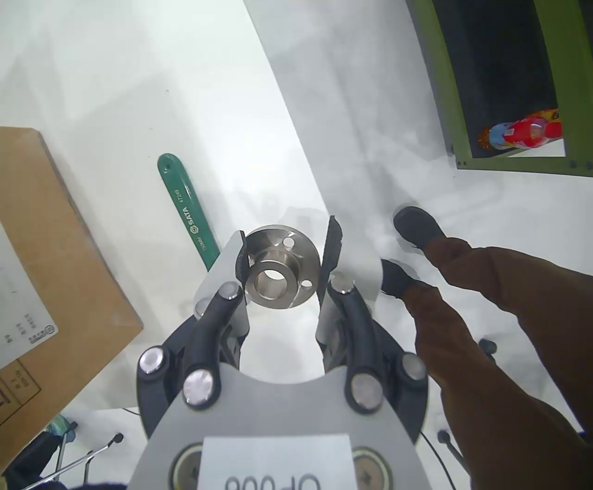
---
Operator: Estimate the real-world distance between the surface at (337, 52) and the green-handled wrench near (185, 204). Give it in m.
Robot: 0.755 meters.
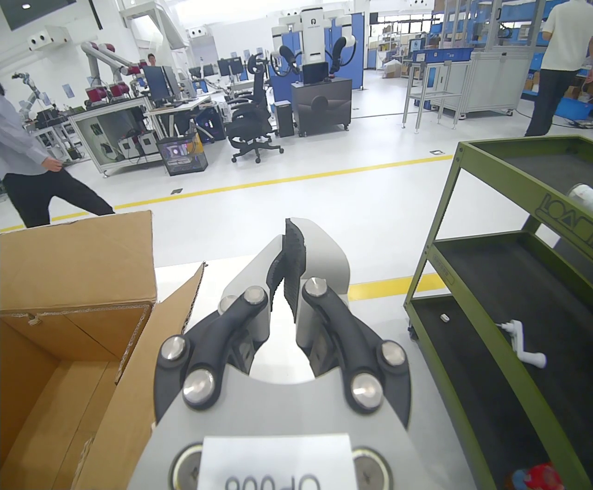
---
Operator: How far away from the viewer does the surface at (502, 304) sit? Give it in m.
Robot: 0.560 meters.
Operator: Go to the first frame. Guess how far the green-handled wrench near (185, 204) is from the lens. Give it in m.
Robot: 0.193 meters.
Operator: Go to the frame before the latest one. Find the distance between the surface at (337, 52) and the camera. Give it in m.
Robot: 0.649 meters.
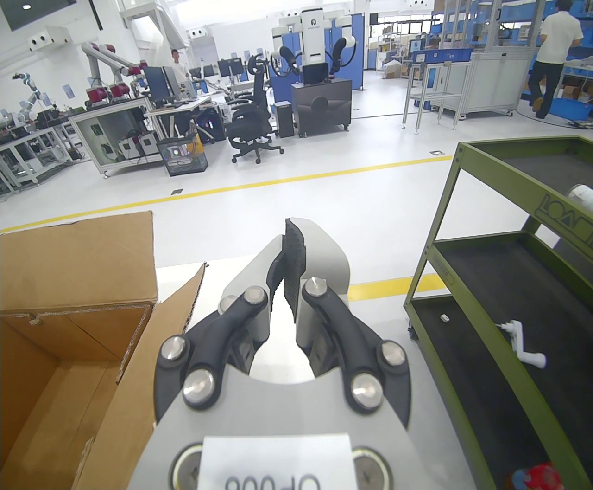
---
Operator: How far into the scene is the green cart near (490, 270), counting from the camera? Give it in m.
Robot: 0.646 meters.
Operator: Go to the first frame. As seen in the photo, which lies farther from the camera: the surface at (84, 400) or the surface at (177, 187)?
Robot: The surface at (84, 400).
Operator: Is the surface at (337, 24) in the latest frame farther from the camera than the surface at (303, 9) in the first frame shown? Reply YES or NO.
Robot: YES.
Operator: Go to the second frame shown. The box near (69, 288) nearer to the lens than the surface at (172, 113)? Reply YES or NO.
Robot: YES.
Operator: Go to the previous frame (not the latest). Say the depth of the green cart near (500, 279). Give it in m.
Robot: 0.619 meters.
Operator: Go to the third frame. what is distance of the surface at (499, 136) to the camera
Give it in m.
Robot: 2.442 meters.
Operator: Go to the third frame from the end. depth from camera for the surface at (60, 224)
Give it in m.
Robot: 0.206 meters.
